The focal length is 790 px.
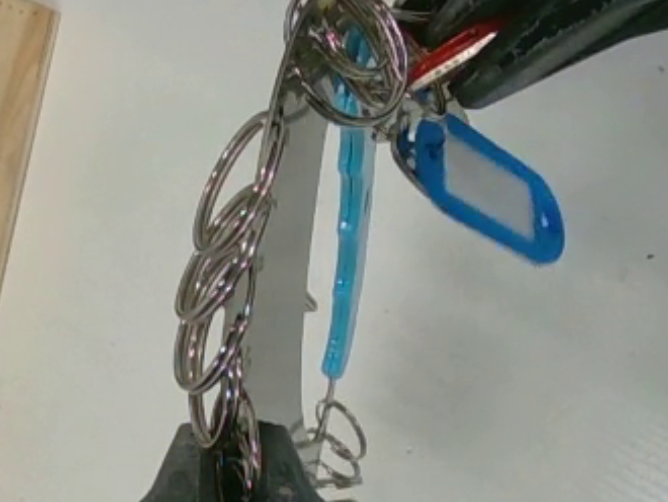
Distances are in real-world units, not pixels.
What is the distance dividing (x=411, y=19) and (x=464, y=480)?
21.6 cm

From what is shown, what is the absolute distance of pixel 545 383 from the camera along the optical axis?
29.6cm

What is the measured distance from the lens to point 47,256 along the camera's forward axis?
0.449m

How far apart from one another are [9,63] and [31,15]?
0.030m

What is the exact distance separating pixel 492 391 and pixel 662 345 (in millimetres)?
62

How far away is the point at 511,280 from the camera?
306 millimetres

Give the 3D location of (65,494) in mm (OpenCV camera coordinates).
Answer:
(-154, 140, 430)

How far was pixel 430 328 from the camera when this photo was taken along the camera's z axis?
1.054 feet

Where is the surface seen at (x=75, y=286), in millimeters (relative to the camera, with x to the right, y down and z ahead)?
(-146, 20, 434)

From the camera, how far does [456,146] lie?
0.512 feet

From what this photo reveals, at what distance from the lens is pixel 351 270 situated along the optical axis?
0.233 meters

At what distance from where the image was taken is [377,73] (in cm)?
13.1

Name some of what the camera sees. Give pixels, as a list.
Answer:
- light blue strap [349,245]

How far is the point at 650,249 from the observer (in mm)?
282

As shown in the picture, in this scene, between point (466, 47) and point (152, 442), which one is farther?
point (152, 442)

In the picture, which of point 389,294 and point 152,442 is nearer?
point 389,294

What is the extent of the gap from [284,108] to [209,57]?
0.280 m

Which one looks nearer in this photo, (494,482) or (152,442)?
(494,482)
